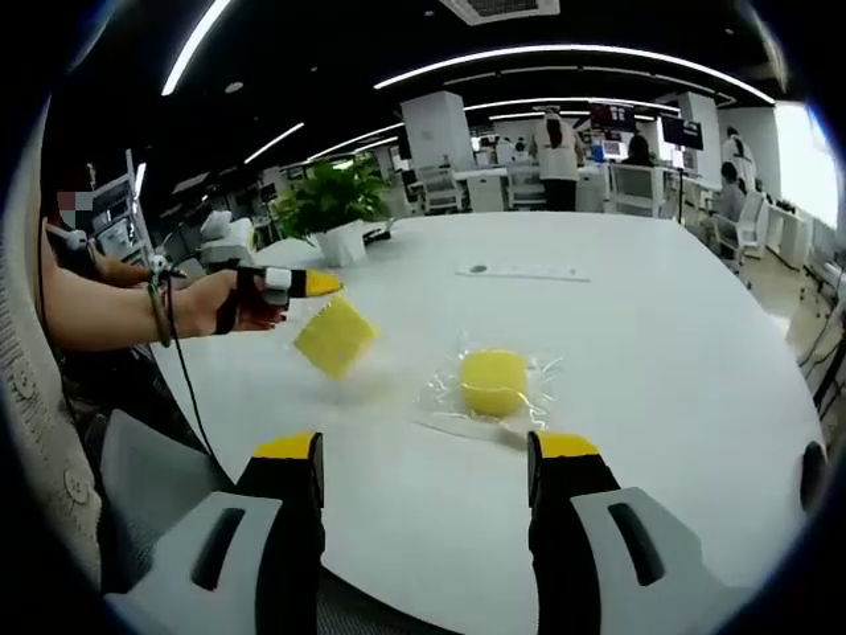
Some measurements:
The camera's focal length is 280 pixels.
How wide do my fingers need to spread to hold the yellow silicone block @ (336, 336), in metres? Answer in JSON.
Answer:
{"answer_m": 0.074}
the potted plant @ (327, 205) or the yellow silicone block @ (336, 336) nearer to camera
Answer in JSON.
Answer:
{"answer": "yellow silicone block"}
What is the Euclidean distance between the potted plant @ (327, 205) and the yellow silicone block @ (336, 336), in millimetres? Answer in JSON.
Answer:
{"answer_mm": 498}
